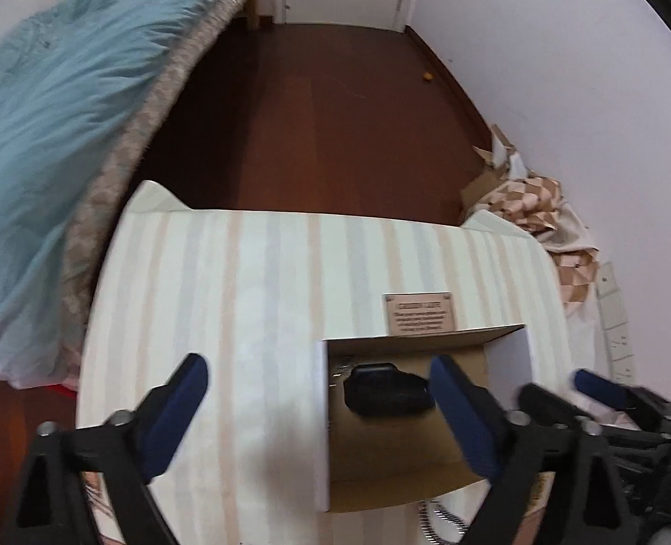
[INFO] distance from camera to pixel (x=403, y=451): 227 millimeters.
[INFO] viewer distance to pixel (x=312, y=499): 201 millimeters.
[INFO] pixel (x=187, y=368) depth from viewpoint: 91 millimeters.
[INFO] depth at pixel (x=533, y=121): 779 millimeters.
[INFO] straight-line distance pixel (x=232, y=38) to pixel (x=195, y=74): 530 millimeters.
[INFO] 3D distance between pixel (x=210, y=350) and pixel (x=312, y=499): 164 millimeters.
